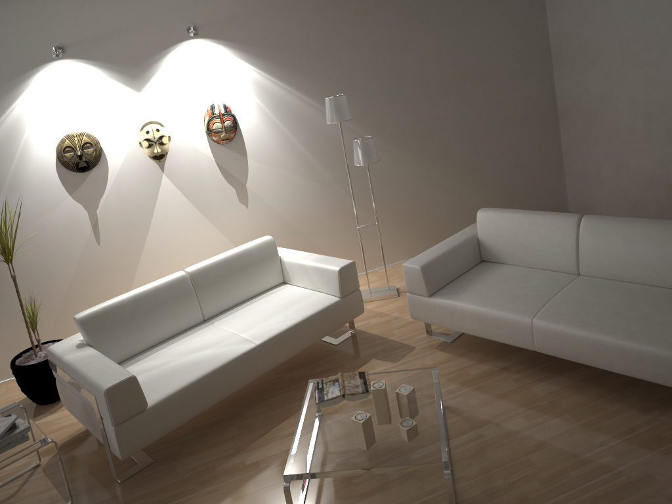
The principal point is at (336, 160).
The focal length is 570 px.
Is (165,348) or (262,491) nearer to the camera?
(262,491)

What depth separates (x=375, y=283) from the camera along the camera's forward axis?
496cm

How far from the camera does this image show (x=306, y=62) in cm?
486

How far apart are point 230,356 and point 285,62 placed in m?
2.47

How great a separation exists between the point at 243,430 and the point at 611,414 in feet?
6.34

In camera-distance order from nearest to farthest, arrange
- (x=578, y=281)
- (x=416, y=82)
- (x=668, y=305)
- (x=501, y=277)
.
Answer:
1. (x=668, y=305)
2. (x=578, y=281)
3. (x=501, y=277)
4. (x=416, y=82)

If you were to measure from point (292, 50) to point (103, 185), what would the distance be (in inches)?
72.9

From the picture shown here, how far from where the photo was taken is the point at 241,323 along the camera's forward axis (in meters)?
3.67

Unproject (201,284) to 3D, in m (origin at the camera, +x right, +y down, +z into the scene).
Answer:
(-0.90, 0.83, 3.84)

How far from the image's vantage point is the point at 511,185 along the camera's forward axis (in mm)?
5643

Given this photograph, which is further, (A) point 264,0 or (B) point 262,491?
(A) point 264,0

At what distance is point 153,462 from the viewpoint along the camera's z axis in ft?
10.1

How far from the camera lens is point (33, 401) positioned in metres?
3.86

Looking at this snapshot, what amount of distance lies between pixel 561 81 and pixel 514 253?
2.49 meters

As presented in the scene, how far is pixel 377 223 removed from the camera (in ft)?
15.0

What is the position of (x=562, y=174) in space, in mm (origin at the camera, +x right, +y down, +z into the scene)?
(2292, 150, 5826)

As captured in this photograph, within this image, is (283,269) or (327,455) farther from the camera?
(283,269)

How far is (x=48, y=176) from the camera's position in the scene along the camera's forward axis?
170 inches

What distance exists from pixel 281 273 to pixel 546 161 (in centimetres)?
304

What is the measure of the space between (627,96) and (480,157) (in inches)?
53.4

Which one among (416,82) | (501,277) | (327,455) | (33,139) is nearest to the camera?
(327,455)

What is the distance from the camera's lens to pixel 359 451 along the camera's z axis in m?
2.51

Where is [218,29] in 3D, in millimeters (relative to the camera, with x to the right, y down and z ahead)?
(-943, -1043, 4602)
